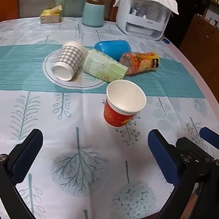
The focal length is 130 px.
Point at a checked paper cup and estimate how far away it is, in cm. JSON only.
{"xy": [68, 62], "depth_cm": 28.4}
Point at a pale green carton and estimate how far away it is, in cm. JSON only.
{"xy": [104, 66], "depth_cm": 29.9}
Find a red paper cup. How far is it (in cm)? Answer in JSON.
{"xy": [124, 106], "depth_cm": 21.0}
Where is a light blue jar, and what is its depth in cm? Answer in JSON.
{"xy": [93, 13], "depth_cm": 54.0}
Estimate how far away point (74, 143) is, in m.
0.22
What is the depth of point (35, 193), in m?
0.15
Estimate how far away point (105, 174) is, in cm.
18.9
